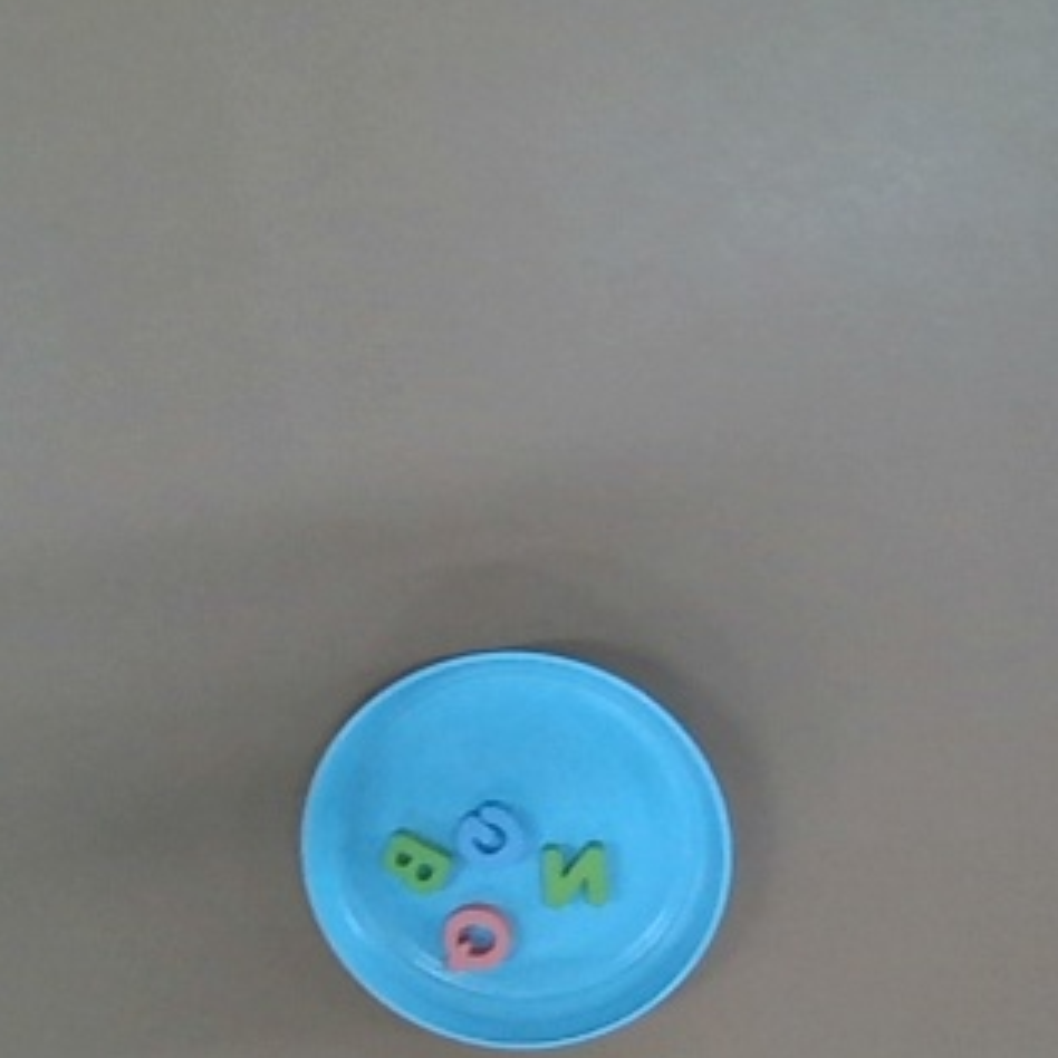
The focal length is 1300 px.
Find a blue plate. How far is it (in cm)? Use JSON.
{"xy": [517, 825], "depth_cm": 61.3}
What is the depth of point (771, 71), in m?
0.527
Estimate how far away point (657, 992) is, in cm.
61.4
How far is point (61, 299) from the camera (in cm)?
55.4
